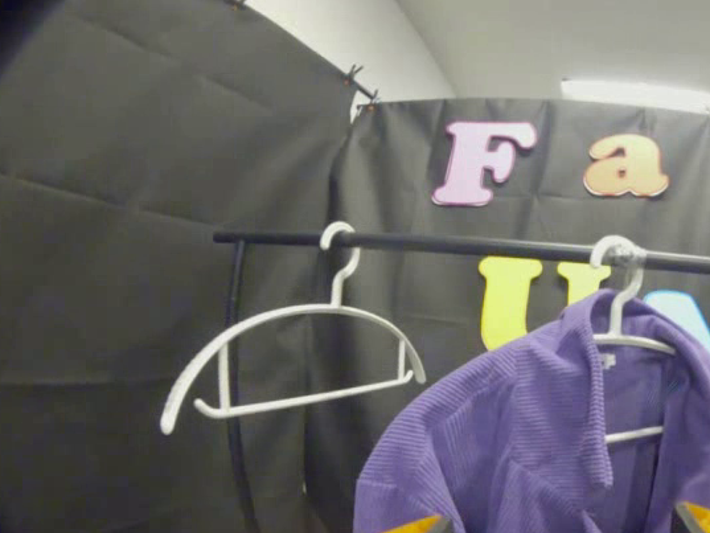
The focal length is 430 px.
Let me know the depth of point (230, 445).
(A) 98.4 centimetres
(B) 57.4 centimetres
B
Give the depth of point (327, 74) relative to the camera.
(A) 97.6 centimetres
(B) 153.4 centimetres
B
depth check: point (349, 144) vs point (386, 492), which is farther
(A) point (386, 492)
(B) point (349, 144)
B
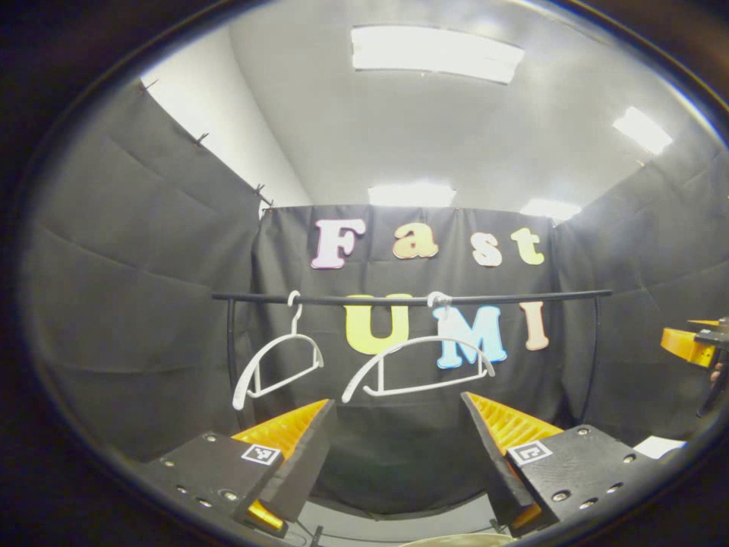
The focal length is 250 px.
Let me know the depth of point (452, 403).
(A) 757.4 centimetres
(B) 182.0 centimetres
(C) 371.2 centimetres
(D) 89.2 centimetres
D
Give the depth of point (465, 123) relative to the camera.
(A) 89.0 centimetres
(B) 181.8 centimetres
B
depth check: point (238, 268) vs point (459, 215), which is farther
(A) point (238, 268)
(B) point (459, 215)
B
